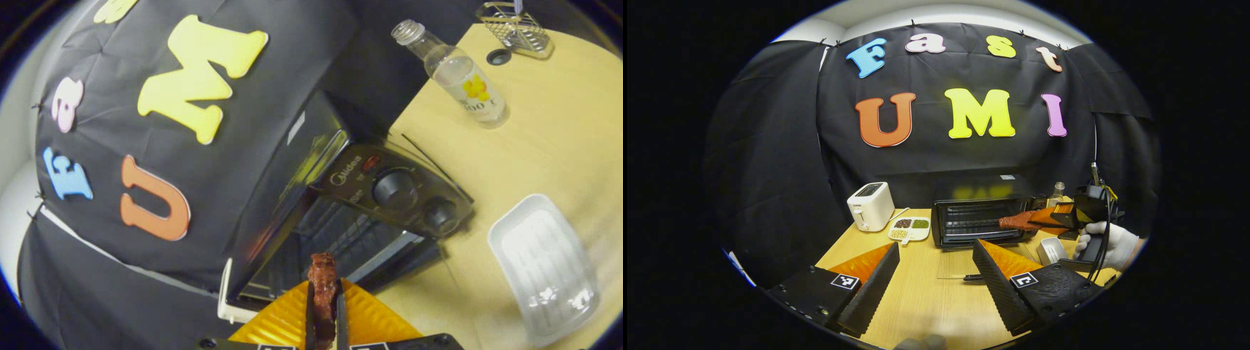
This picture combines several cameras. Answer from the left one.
[request] whats closer to the camera the spot at 228,128 or the food @ 323,292
[reply] The food @ 323,292.
[request] Range to the spot at 168,126?
[reply] 56.7 centimeters.
[request] Where along the depth axis is the spot at 256,52, counting from the camera?
[reply] 46.5 centimeters.
[request] What depth does the camera see the spot at 315,27 at?
[reply] 42.5 centimeters.
[request] What's the range from the camera to the spot at 191,211?
[reply] 66.2 centimeters.
[request] Using depth, how far is the food @ 323,292 from the spot at 315,27?
[reply] 56.1 centimeters.
